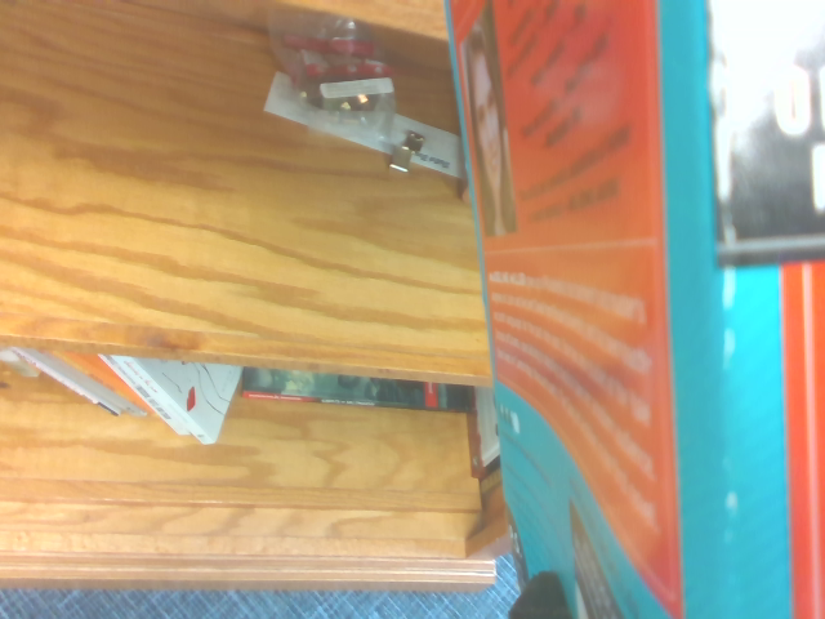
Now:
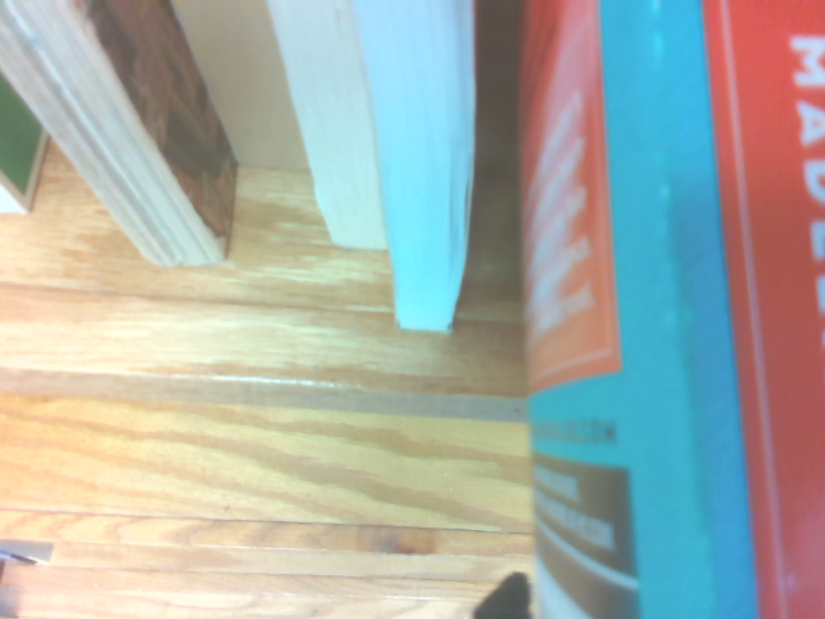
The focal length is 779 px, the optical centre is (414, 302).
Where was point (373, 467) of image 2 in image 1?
[144, 282]
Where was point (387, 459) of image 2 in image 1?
[158, 277]
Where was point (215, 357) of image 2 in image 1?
out of view
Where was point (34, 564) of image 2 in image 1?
out of view
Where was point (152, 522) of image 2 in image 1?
out of view
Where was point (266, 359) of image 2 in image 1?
out of view
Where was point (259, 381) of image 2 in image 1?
out of view
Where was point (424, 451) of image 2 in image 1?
[193, 274]
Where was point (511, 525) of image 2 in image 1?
[266, 333]
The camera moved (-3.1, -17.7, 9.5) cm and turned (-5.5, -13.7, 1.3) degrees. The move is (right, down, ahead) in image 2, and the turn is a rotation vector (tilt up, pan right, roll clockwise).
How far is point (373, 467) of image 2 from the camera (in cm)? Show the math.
In image 1: (144, 282)
Lens distortion: small
Without the rotation = (144, 282) rotated by (5.5, 13.7, -1.3) degrees = (338, 213)
Disparity in y = 213 − 467 = -254 px
Pixels from centre = 213 − 302 = -89 px
Depth = (focal length × move down − pixels from centre × move ahead) ÷ disparity = (779 × (-17.7) − (-89) × 9.5) ÷ (-254) = (-13788.3 − (-845.5)) ÷ (-254) = -12942.8 ÷ (-254) = 51.0 cm
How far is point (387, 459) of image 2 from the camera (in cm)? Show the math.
In image 1: (158, 277)
Lens distortion: small
Without the rotation = (158, 277) rotated by (5.5, 13.7, -1.3) degrees = (351, 208)
Disparity in y = 208 − 459 = -251 px
Pixels from centre = 208 − 302 = -94 px
Depth = (focal length × move down − pixels from centre × move ahead) ÷ disparity = (779 × (-17.7) − (-94) × 9.5) ÷ (-251) = (-13788.3 − (-893)) ÷ (-251) = -12895.3 ÷ (-251) = 51.4 cm
